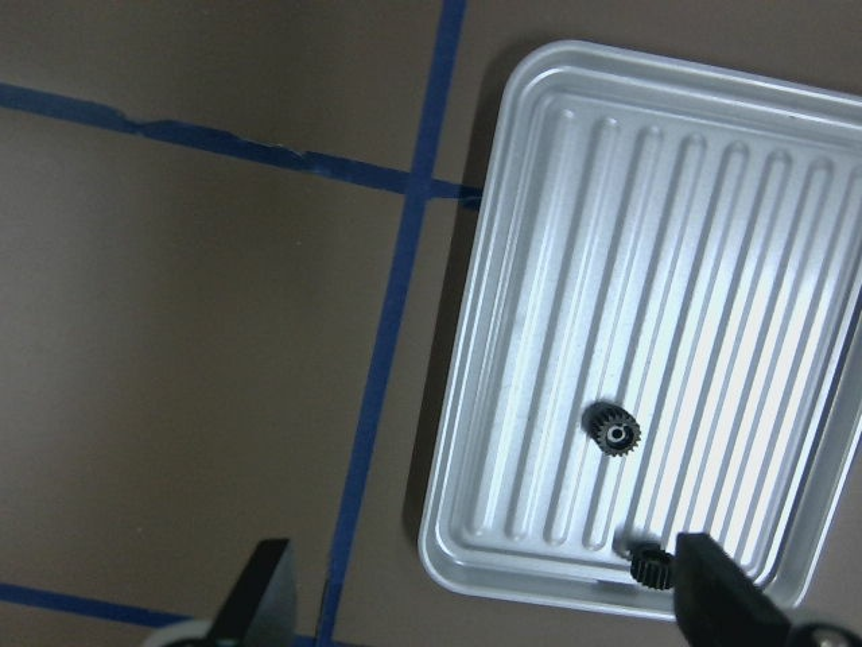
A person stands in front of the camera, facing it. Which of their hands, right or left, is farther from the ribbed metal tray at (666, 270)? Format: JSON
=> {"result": "right"}
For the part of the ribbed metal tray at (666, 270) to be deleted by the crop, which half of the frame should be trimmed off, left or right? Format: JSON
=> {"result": "right"}
